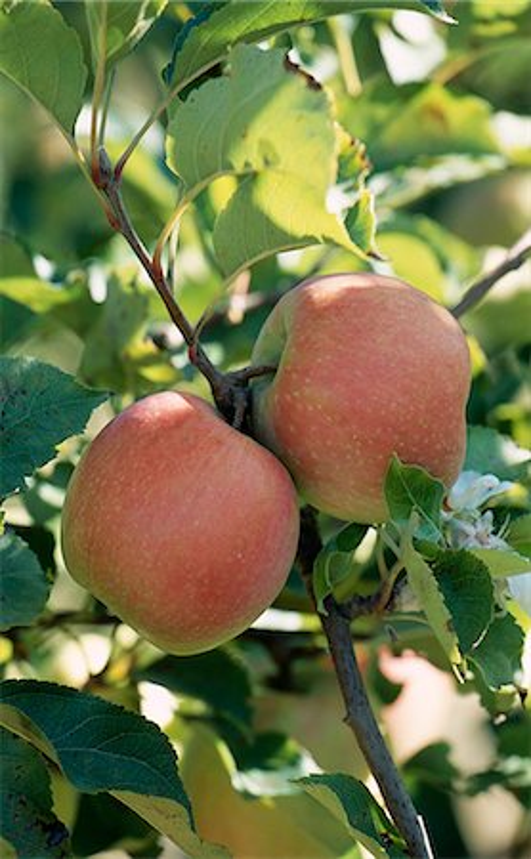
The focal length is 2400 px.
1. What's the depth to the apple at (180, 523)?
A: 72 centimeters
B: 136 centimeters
A
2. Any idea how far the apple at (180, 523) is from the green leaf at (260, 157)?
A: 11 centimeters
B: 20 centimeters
A
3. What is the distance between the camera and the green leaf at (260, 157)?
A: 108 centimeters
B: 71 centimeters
B
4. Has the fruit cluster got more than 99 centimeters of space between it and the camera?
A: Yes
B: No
B
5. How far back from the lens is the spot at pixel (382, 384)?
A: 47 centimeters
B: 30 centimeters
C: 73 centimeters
C
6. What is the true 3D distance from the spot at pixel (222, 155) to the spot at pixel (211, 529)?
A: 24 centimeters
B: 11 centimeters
B
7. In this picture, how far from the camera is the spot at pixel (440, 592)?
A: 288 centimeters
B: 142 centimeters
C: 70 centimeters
C
